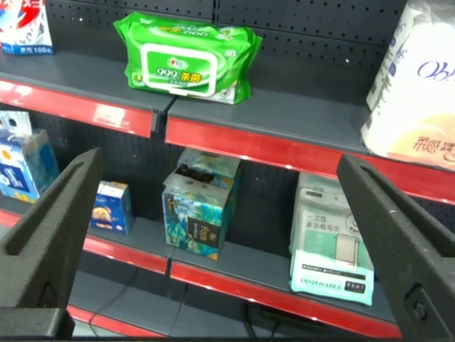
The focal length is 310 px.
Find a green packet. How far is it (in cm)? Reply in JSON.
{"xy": [190, 56], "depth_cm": 43.9}
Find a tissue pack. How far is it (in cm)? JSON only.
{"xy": [111, 213], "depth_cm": 69.4}
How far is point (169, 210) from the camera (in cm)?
64.9
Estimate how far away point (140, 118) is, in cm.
46.7
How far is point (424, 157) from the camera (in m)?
0.40
